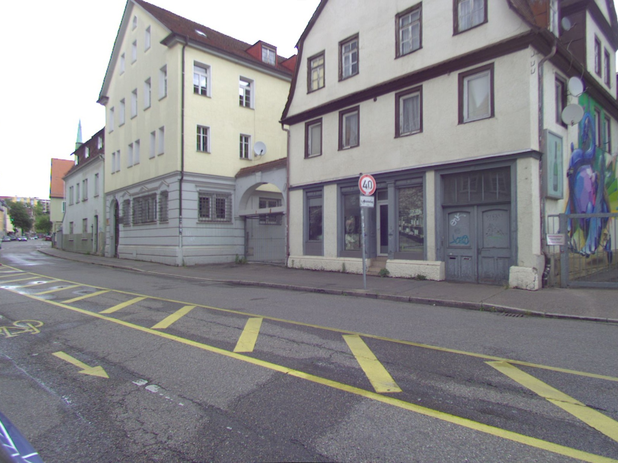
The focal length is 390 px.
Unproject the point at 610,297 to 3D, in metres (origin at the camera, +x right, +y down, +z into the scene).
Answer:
(7.14, 1.53, 9.22)

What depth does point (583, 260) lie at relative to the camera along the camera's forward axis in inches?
503

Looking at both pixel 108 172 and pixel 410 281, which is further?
pixel 108 172

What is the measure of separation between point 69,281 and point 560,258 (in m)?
16.3

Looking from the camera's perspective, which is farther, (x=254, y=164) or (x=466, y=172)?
(x=254, y=164)

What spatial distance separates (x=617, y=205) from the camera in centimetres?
1640

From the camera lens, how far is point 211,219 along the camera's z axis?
798 inches

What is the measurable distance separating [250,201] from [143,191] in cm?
618

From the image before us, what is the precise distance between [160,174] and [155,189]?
1.16 m

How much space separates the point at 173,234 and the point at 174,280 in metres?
4.73

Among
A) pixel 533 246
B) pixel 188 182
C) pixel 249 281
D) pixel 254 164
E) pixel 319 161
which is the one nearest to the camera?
pixel 533 246

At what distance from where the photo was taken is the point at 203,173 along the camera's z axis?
1949 cm

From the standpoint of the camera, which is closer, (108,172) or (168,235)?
(168,235)

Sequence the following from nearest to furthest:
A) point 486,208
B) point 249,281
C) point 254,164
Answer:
point 486,208
point 249,281
point 254,164

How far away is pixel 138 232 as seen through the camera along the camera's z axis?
2254 centimetres

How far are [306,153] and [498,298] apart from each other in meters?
10.0

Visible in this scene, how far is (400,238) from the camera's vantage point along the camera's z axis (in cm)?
1353

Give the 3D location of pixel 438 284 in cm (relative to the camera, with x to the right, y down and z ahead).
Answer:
(397, 159, 1186)

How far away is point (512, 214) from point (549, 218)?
0.99m

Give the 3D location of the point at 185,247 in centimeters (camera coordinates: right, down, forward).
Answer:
(-610, 75, 1894)

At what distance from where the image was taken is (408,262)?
515 inches

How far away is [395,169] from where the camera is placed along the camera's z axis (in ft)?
44.2

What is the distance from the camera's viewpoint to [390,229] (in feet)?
44.7
